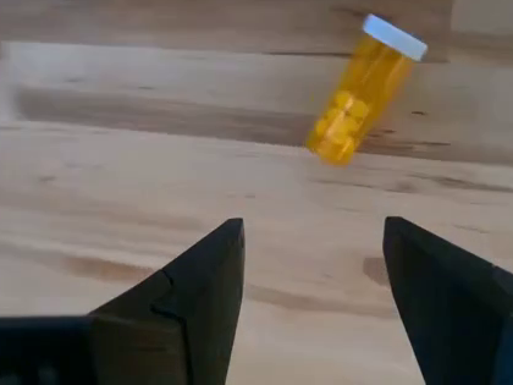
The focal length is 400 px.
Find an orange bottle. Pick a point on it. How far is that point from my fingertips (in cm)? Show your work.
Where the fingertips would meet: pixel (321, 232), depth ~ 10.9 cm
Orange bottle: pixel (364, 89), depth ~ 17.6 cm
Forward = object depth - fingertip depth = 17.6 - 10.9 = 6.7 cm
Right of the fingertips ~ 2.6 cm
Down from the fingertips ~ -5.2 cm
Distance = sqrt(forward**2 + right**2 + down**2) = sqrt(6.7**2 + 2.6**2 + (-5.2)**2) = 8.9 cm
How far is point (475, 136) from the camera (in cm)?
18.1
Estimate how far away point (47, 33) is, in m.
0.209
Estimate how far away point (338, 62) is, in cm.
18.3
